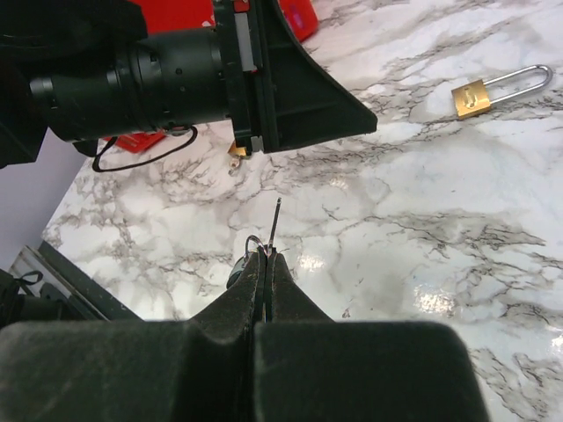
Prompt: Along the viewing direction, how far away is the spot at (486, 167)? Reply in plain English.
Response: The camera depth at the spot at (486, 167) is 281 millimetres.

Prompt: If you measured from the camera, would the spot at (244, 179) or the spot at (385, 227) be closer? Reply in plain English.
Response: Checking the spot at (244, 179) against the spot at (385, 227), the one with less depth is the spot at (385, 227).

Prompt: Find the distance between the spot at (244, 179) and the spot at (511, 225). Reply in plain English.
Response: The segment joining the spot at (244, 179) and the spot at (511, 225) has a length of 288 millimetres.

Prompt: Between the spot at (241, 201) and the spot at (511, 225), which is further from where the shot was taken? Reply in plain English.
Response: Checking the spot at (511, 225) against the spot at (241, 201), the farther from the camera turns out to be the spot at (241, 201).

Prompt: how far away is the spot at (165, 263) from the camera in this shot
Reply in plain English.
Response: In this image, the depth of the spot at (165, 263) is roughly 452 millimetres.

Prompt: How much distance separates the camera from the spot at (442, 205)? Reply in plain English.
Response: The range from the camera to the spot at (442, 205) is 288 millimetres.

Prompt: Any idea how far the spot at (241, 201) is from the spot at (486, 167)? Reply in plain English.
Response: A straight line from the spot at (241, 201) to the spot at (486, 167) would be 261 millimetres long.

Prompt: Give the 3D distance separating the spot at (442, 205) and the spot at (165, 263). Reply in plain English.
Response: Straight-line distance, the spot at (442, 205) to the spot at (165, 263): 339 millimetres.

